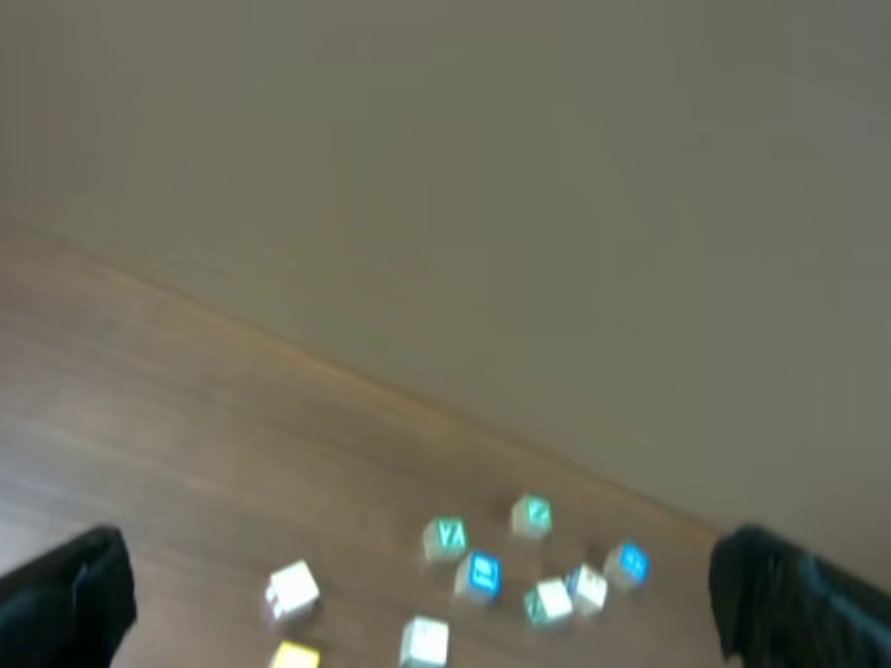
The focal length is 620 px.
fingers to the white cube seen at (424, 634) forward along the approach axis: 0.269 m.
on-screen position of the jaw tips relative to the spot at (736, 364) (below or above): Below.
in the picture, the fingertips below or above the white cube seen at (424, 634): Above.
